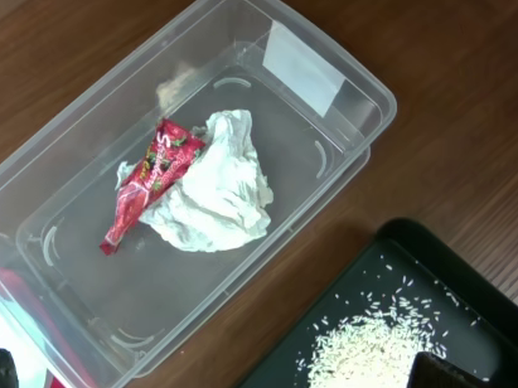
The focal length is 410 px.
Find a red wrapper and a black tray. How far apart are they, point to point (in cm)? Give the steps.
Red wrapper: pixel (174, 148), depth ≈ 38.0 cm
Black tray: pixel (506, 349), depth ≈ 36.1 cm
Offset across the image ≈ 34.9 cm
Depth offset = 38.0 - 36.1 = 1.9 cm
Distance = √(offset across the image² + depth offset²) = √(34.9² + 1.9²) = 35.0 cm
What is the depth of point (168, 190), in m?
0.381
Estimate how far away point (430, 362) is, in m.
0.087
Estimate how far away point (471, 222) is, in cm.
39.2
